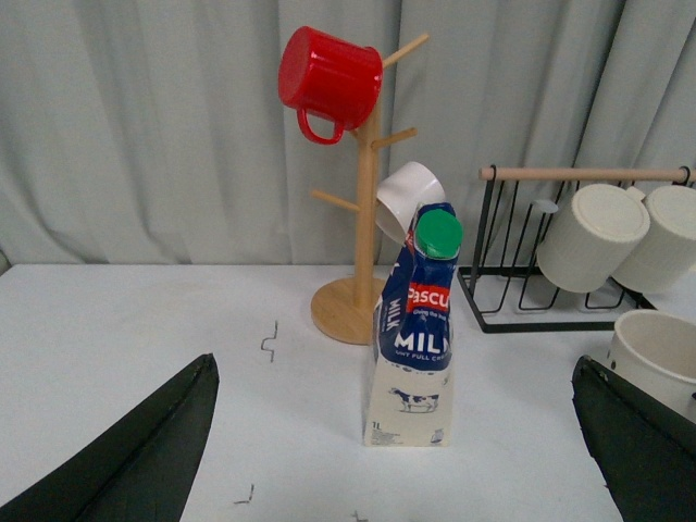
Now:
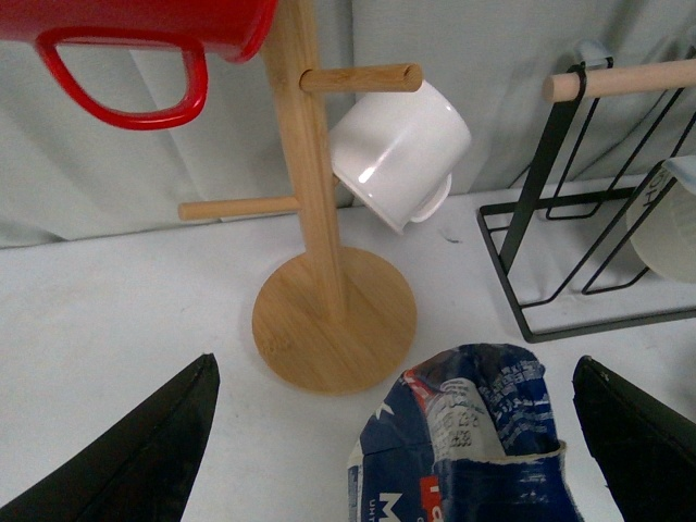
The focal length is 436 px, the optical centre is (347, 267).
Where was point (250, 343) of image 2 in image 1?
[307, 318]
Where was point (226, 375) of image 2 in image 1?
[291, 331]
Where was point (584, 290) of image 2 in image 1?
[519, 307]
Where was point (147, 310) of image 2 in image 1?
[241, 298]
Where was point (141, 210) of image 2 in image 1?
[250, 242]
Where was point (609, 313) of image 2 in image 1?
[537, 323]
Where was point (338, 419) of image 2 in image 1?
[361, 355]
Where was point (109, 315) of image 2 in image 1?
[216, 299]
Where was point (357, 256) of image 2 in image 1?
[379, 281]
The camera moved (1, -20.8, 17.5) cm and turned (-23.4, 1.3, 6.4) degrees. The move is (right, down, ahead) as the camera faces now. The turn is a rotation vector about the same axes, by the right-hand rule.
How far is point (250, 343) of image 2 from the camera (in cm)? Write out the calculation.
Match in image 1: (307, 318)
Lens distortion: small
Without the rotation = (307, 318) rotated by (23.4, -1.3, -6.4) degrees = (291, 141)
Parallax in y = 141 - 343 = -202 px
Pixels from centre = 141 - 267 = -126 px
Depth = (focal length * move down - pixels from centre * move ahead) / parallax = (436 * (-20.8) - (-126) * 17.5) / (-202) = (-9068.8 - (-2205)) / (-202) = -6863.8 / (-202) = 34.0 cm
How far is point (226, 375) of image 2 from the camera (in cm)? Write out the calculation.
Match in image 1: (291, 331)
Lens distortion: small
Without the rotation = (291, 331) rotated by (23.4, -1.3, -6.4) degrees = (277, 157)
Parallax in y = 157 - 375 = -218 px
Pixels from centre = 157 - 267 = -110 px
Depth = (focal length * move down - pixels from centre * move ahead) / parallax = (436 * (-20.8) - (-110) * 17.5) / (-218) = (-9068.8 - (-1925)) / (-218) = -7143.8 / (-218) = 32.8 cm
